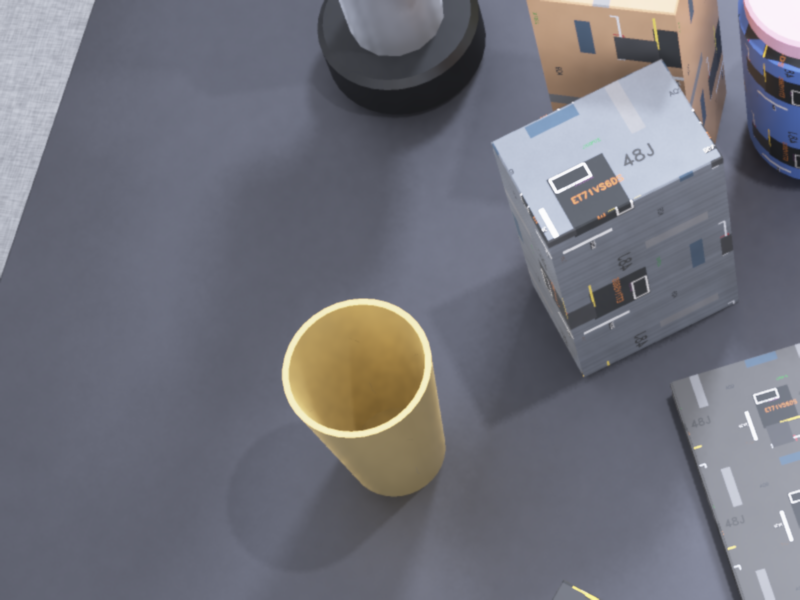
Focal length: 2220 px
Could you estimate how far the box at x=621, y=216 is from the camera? About 104.4 cm
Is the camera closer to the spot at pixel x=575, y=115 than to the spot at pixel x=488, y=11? Yes
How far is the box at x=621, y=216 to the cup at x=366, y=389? About 18.9 cm
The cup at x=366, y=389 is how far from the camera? About 115.9 cm
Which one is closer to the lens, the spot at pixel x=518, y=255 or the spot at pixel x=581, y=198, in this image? The spot at pixel x=581, y=198
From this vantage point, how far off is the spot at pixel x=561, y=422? About 116.3 cm
